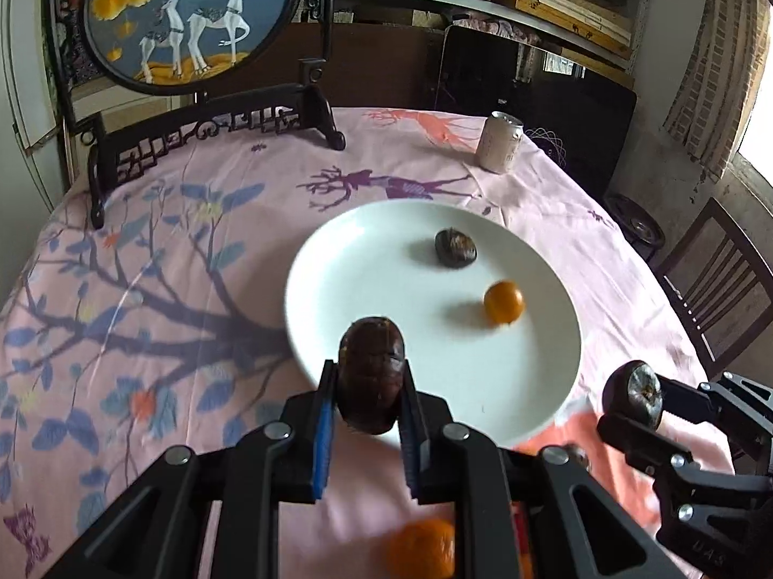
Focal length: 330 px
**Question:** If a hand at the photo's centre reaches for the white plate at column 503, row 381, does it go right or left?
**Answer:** Right

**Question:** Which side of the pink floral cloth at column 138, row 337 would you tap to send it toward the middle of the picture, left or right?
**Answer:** Left

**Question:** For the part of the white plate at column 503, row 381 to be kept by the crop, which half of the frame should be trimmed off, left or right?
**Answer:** Left

